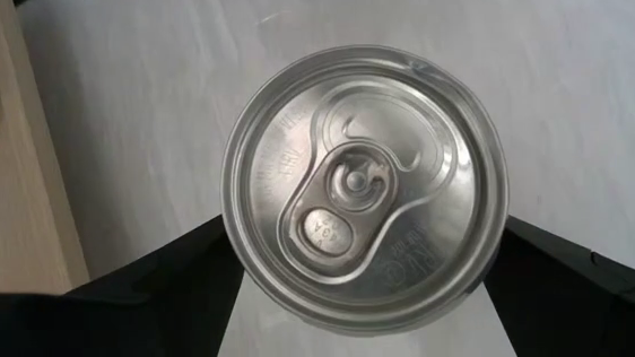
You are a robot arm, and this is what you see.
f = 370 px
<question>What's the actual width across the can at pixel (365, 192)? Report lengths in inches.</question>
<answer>2.5</answer>
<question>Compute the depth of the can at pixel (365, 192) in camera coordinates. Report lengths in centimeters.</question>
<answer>8.0</answer>
